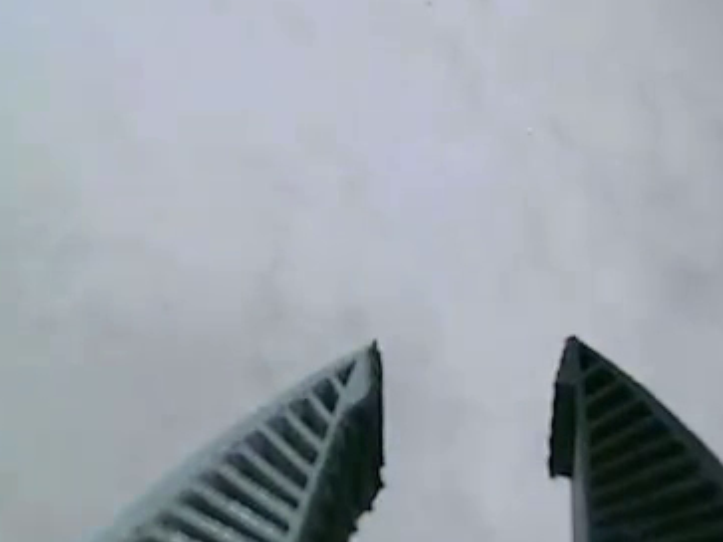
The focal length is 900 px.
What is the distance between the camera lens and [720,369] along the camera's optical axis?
16.7 centimetres

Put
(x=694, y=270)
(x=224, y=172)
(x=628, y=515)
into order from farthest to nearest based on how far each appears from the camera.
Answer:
(x=224, y=172), (x=694, y=270), (x=628, y=515)

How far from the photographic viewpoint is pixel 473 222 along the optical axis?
7.29 inches

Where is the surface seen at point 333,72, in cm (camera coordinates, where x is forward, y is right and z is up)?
(19.9, -0.6, 4.4)

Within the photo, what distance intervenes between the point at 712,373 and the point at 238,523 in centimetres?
10.6

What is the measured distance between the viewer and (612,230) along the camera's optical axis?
0.177 m

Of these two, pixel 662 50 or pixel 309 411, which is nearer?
pixel 309 411

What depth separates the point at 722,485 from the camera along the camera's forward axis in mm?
99

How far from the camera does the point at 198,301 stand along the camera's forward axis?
0.199 m

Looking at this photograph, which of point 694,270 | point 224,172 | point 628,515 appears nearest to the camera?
point 628,515

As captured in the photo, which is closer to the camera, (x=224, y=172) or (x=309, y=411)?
(x=309, y=411)

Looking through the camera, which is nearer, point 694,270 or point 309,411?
point 309,411

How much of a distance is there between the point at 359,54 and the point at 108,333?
0.083 metres

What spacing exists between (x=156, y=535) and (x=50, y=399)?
119 millimetres

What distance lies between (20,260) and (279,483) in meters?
0.132

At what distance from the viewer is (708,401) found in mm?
167

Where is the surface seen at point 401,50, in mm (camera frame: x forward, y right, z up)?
(196, 9, 49)

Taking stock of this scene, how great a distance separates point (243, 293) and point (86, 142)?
5.5 cm

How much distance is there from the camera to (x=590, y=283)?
0.176 m

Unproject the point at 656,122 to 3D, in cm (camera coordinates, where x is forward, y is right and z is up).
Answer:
(17.8, 6.0, 3.0)

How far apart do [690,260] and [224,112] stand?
4.20 inches

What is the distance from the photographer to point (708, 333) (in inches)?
6.65

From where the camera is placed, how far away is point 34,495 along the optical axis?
0.202 meters
